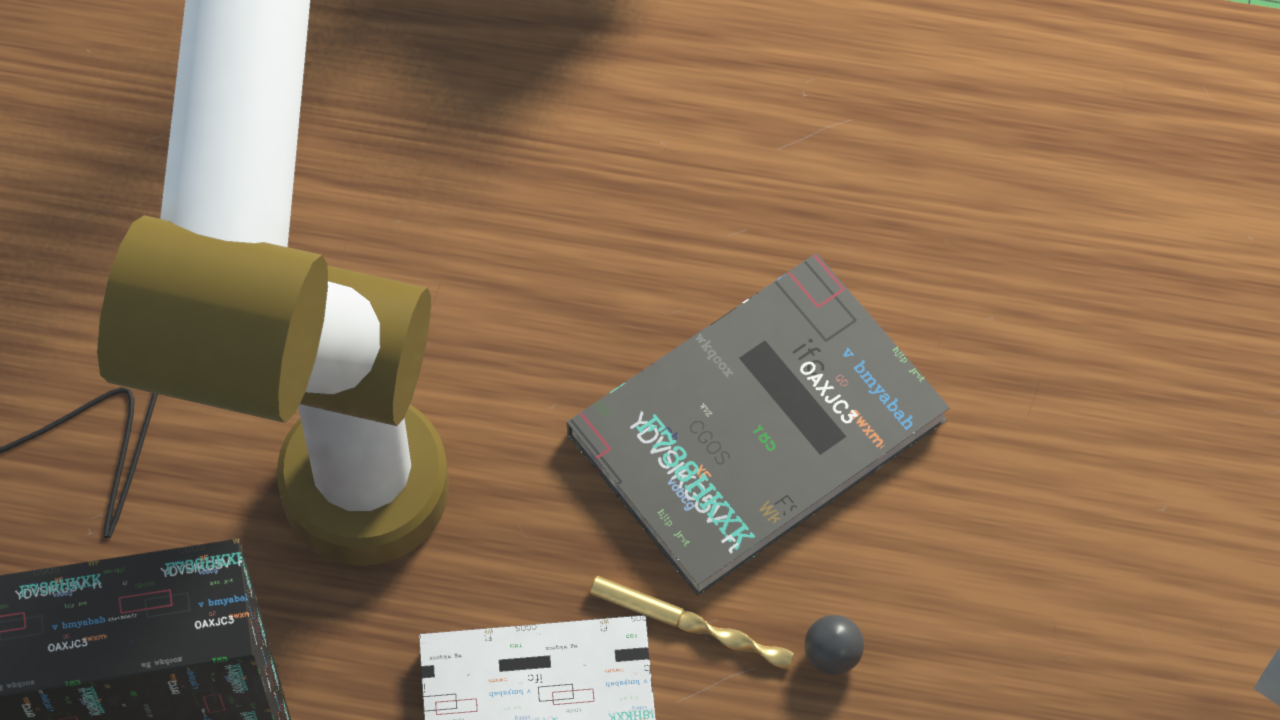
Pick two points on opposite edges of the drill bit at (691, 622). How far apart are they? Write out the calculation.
True size ≈ 11.7 cm
Opposite edges: (591, 584), (791, 661)
Apparent size = sqrt((791 - 591)^2 + (661 - 584)^2) = 214 px
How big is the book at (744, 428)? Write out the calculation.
True size ≈ 18.0 cm
Opposite edges: (629, 510), (883, 332)
Apparent size = sqrt((883 - 629)^2 + (510 - 332)^2) = 310 px
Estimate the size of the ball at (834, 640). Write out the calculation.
True size ≈ 3.2 cm
Opposite edges: (834, 615), (834, 674)
Apparent size = 674 - 615 = 59 px
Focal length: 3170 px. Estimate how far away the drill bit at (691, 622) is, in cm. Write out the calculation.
Depth = focal length * true size / apparent size = 3170 * 11.7 / 214 = 173.3 cm
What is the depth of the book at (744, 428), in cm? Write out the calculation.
Depth = focal length * true size / apparent size = 3170 * 18.0 / 310 = 184.1 cm
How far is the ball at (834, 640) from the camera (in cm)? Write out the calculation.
Depth = focal length * true size / apparent size = 3170 * 3.2 / 59 = 171.9 cm
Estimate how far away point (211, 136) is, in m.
1.329
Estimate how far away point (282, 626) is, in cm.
173.9
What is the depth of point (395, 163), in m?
1.862
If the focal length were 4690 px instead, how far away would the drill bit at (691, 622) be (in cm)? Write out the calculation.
Depth = focal length * true size / apparent size = 4690 * 11.7 / 214 = 256.4 cm
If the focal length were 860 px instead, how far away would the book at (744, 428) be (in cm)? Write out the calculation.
Depth = focal length * true size / apparent size = 860 * 18.0 / 310 = 49.9 cm
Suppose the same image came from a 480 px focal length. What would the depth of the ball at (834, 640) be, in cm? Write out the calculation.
Depth = focal length * true size / apparent size = 480 * 3.2 / 59 = 26.0 cm
